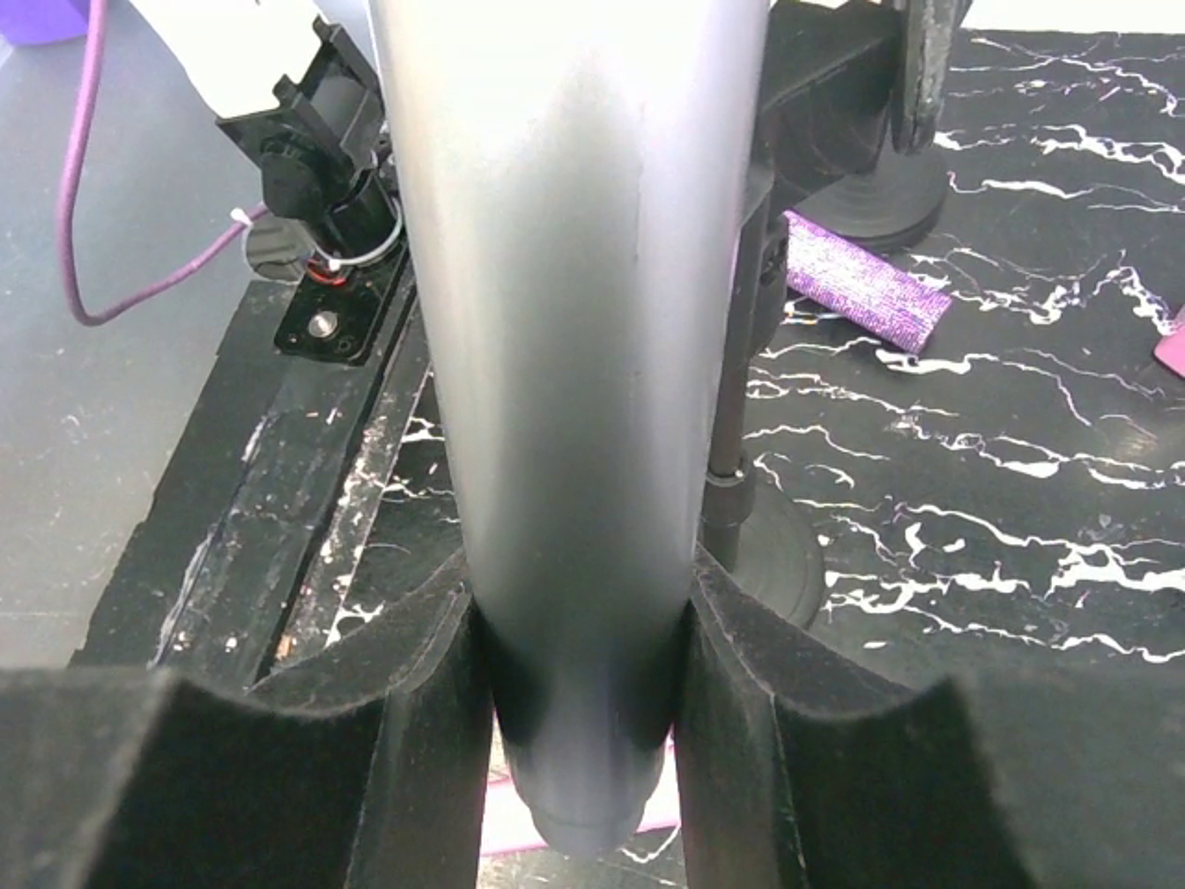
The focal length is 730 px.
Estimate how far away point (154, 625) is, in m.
0.43
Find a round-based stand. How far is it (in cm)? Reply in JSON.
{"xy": [882, 212], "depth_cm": 45.4}
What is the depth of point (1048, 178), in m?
0.46
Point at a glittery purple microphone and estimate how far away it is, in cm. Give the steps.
Position in the image: (841, 276)
Endpoints: (839, 312), (871, 254)
Size in the image = sqrt((871 - 839)^2 + (312 - 254)^2) = 66 px
Actual size: about 3.7 cm
Distance from the camera = focal length * actual size / size in the image = 730 * 3.7 / 66 = 40.9 cm
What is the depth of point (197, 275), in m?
0.54
